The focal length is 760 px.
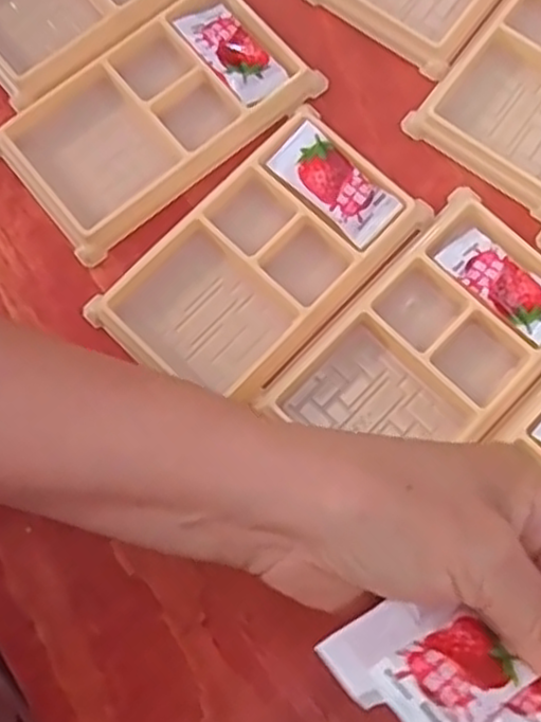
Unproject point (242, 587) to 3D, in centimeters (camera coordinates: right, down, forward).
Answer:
(-1.1, 9.1, 31.3)

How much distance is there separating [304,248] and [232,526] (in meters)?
0.145

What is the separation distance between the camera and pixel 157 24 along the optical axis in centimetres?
34.6

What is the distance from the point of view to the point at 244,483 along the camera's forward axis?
0.697ft

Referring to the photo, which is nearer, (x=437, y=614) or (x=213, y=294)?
(x=437, y=614)

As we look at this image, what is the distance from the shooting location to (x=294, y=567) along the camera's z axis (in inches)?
9.08

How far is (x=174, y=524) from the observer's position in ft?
0.765

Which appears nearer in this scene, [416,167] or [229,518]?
[229,518]

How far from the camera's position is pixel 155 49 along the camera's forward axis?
35.1 cm

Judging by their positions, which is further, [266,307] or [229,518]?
[266,307]

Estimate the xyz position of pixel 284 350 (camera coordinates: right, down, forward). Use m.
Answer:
(0.006, -0.004, 0.320)

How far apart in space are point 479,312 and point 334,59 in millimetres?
140

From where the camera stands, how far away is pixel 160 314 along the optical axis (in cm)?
33.2

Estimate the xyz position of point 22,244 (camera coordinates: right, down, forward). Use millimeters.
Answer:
(-111, -52, 338)

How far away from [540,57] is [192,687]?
12.29 inches

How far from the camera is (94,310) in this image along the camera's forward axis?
1.076ft

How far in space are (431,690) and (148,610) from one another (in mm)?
137

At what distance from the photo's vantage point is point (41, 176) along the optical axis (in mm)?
347

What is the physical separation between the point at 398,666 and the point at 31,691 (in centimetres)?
16.4

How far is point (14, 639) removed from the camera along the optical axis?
12.07 inches

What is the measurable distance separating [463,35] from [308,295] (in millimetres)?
144
